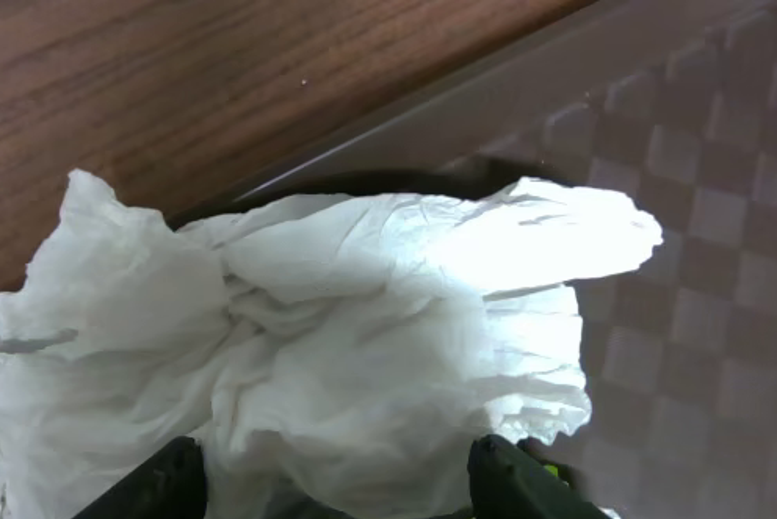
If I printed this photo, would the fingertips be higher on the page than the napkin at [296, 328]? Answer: No.
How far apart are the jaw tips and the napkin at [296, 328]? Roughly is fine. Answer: 3 centimeters.
